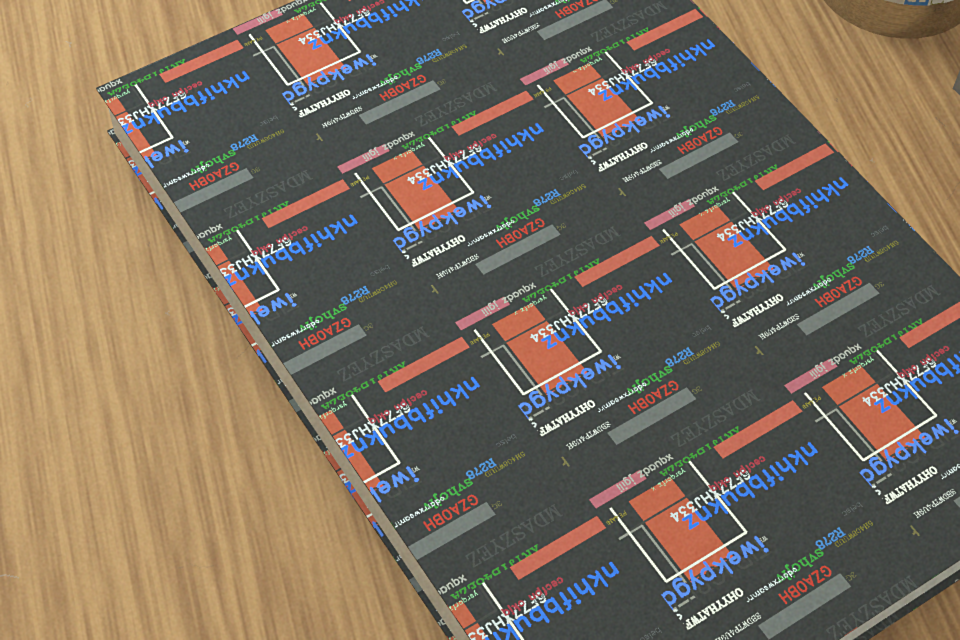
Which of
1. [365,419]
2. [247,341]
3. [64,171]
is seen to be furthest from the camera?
[64,171]

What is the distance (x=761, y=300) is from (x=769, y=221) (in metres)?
0.027

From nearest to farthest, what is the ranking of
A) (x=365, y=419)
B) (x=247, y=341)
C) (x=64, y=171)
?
1. (x=365, y=419)
2. (x=247, y=341)
3. (x=64, y=171)

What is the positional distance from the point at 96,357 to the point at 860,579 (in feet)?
0.694

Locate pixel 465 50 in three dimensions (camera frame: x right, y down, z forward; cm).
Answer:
(-0.4, -8.0, 49.0)

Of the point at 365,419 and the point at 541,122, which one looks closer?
the point at 365,419

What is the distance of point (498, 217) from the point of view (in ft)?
1.498

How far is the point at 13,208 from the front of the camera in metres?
0.480

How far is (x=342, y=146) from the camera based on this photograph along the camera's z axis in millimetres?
469

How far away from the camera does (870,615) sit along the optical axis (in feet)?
1.292

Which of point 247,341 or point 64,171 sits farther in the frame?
point 64,171

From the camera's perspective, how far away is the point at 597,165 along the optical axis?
1.533ft

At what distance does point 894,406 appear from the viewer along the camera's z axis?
16.76 inches

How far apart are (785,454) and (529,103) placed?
131mm

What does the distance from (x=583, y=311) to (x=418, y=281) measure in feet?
0.148

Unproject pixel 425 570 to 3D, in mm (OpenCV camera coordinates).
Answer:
(-13, 61, 398)

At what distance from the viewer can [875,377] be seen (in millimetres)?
431

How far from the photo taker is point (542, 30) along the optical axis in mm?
495

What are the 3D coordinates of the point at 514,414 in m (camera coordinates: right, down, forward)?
(0.009, 0.024, 0.422)

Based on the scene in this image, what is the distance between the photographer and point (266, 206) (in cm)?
45.7

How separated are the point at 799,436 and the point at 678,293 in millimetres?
52

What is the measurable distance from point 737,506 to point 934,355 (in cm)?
7.2
